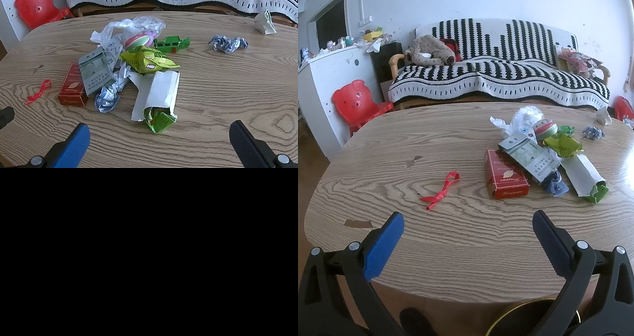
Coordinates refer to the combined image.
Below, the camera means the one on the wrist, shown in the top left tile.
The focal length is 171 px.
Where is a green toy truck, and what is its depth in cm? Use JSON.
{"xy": [171, 44], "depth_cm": 35.4}
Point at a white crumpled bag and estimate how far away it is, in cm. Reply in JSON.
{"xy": [264, 22], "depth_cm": 38.3}
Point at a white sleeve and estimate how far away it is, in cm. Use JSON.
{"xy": [159, 94], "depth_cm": 24.8}
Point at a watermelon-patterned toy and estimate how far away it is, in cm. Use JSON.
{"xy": [138, 40], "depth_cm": 32.2}
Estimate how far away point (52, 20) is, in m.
0.99
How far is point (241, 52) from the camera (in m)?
0.36
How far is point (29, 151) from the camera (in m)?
0.21
